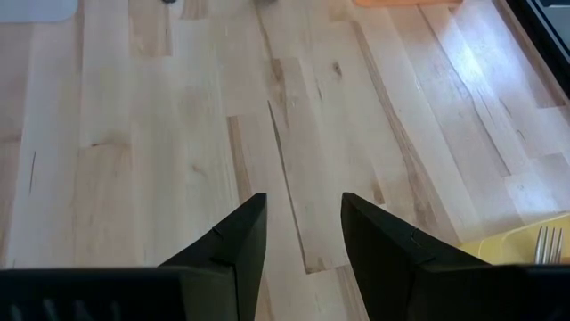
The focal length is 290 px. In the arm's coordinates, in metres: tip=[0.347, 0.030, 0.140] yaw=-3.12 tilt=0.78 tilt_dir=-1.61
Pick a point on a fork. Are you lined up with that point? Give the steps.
Fork: pixel (549, 248)
Where the gripper would land if lowered straight down: (286, 253)
Error right in the picture ≈ 0.245 m
Error up in the picture ≈ 0.009 m
Picture right, in the arm's axes = (cos(yaw), sin(yaw)) = (cos(-3.12), sin(-3.12)) = (-1.000, -0.022)
Picture up, in the arm's axes = (-sin(yaw), cos(yaw)) = (0.022, -1.000)
Move = error right × picture right + error up × picture up = 0.245 × (-1.000, -0.022) + 0.009 × (0.022, -1.000) = (-0.245, -0.014) m
Goal = tip + move = (0.347, 0.030) + (-0.245, -0.014) = (0.102, 0.016) m
Distance to move = √((-0.245)² + (-0.014)²) = 0.245 m
Lined up (within 0.02 m)? 0.245 ≥ 0.02, so no
